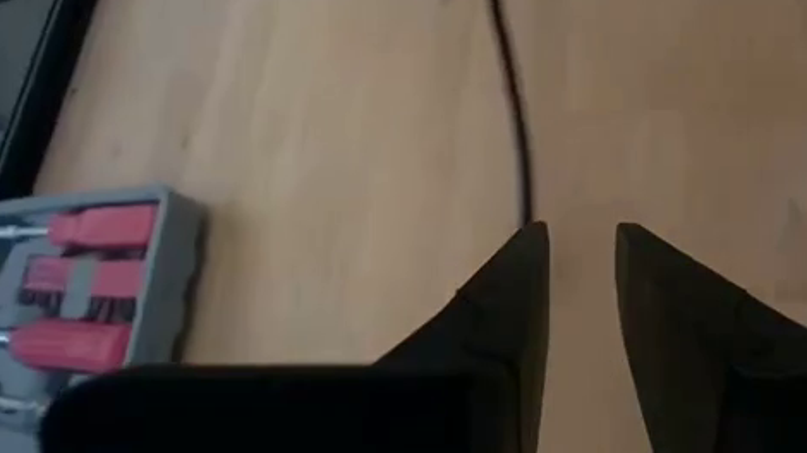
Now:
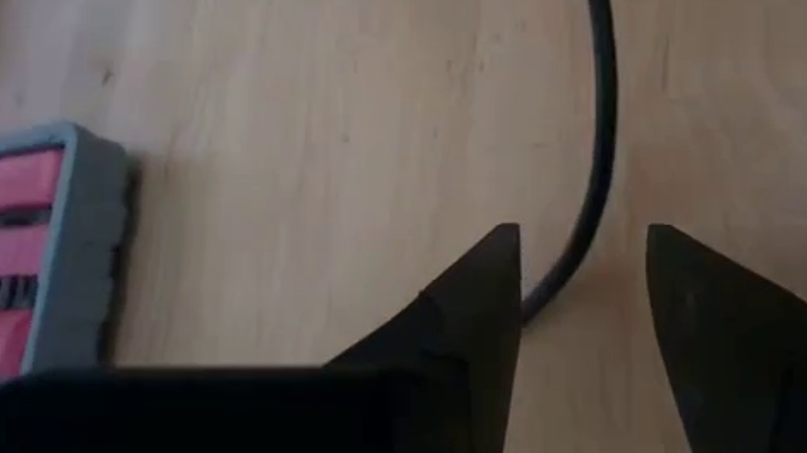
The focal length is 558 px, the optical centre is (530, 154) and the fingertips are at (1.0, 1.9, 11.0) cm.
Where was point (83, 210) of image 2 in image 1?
[170, 251]
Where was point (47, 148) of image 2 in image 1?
[145, 203]
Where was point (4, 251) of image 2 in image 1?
[109, 278]
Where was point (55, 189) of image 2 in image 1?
[151, 234]
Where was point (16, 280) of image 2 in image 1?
[114, 300]
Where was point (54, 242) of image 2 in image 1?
[149, 274]
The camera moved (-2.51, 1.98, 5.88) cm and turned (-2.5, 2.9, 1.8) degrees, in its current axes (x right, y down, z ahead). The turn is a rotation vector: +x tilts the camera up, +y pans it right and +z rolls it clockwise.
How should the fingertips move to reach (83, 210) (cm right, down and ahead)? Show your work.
Same point in image 1: (170, 251)
Lens distortion: small
Corrected for the turn = (170, 251) rotated by (2.5, -2.9, -1.8) degrees = (134, 241)
Shift in x = 134 - 83 = 51 px
Pixels from centre = 134 - 530 = -396 px
Depth = (focal length * move right - pixels from centre * move ahead) / shift = (558 * (-2.51) - (-396) * 5.88) / 51 = (-1400.58 - (-2328.48)) / 51 = 927.9 / 51 = 18.2 cm
Right of the camera ≈ -14.8 cm
Down from the camera ≈ 1.9 cm
From the fingertips = (right, down, depth) - fingertips = (-14.8, 1.9, 18.2) - (1.0, 1.9, 11.0) = (-15.8, 0.0, 7.2) cm
If I closed now, would that point be between the fingertips? no
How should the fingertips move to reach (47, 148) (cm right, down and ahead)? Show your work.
Same point in image 1: (145, 203)
Lens distortion: small
Corrected for the turn = (145, 203) rotated by (2.5, -2.9, -1.8) degrees = (105, 193)
Shift in x = 105 - 47 = 58 px
Pixels from centre = 105 - 530 = -425 px
Depth = (focal length * move right - pixels from centre * move ahead) / shift = (558 * (-2.51) - (-425) * 5.88) / 58 = (-1400.58 - (-2499)) / 58 = 1098.42 / 58 = 18.9 cm
Right of the camera ≈ -16.6 cm
Down from the camera ≈ -0.2 cm
From the fingertips = (right, down, depth) - fingertips = (-16.6, -0.2, 18.9) - (1.0, 1.9, 11.0) = (-17.6, -2.1, 7.9) cm
If I closed now, would that point be between the fingertips? no
